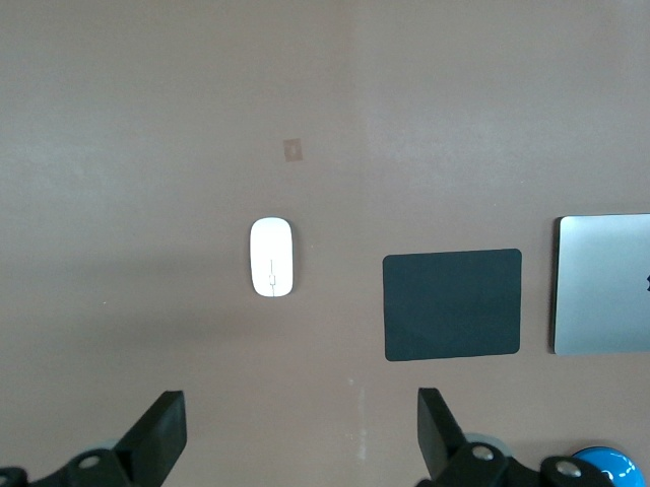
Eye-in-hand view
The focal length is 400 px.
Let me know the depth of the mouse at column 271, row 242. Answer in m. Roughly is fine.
0.55 meters
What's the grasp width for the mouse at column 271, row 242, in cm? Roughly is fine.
6 centimeters
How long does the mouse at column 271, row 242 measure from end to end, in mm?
112 millimeters
